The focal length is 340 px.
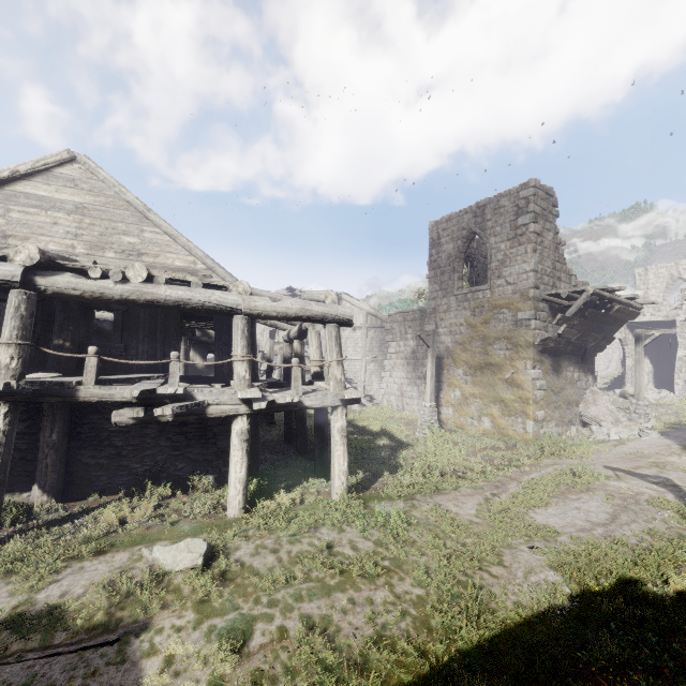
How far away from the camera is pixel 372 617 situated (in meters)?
4.35

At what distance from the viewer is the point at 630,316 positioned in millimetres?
15922

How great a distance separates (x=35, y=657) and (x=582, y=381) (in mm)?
19893

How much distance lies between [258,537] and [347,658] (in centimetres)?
301

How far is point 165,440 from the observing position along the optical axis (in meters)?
9.20

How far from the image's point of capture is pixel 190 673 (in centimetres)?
352

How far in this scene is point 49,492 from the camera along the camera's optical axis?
7797 mm

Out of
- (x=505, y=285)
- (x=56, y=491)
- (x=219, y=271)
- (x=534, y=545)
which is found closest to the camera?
(x=534, y=545)

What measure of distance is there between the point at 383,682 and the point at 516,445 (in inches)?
486

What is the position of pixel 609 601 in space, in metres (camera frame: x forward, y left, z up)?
(4.92, -3.82, -3.71)

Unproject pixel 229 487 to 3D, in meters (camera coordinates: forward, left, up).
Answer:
(7.64, 2.52, -3.21)

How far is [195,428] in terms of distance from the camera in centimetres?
947

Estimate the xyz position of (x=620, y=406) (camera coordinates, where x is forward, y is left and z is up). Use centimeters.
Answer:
(2208, -1783, -411)

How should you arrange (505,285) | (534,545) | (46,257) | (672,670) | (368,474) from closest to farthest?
(672,670), (534,545), (46,257), (368,474), (505,285)

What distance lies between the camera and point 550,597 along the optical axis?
16.1 feet

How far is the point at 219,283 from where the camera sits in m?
8.39

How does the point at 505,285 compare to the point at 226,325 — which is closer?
the point at 226,325

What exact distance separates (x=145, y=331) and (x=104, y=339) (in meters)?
14.8

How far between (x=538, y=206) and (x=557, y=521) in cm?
1305

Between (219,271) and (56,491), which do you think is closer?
(56,491)

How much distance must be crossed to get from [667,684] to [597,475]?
705 centimetres

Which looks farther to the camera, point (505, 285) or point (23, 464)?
point (505, 285)

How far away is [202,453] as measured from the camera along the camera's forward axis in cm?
946
